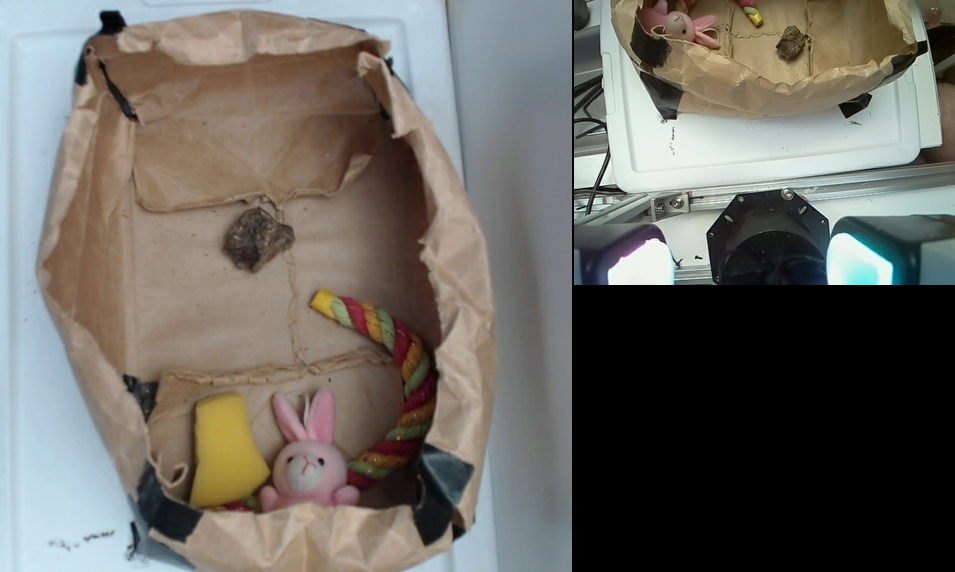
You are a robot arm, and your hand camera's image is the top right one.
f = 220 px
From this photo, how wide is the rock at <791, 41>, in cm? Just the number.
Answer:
2.9
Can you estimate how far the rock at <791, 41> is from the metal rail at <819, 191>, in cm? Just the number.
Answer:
18.7
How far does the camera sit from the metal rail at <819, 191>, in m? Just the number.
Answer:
0.273
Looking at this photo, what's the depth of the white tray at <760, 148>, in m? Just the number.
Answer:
0.279
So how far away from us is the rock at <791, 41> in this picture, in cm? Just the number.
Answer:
25.6
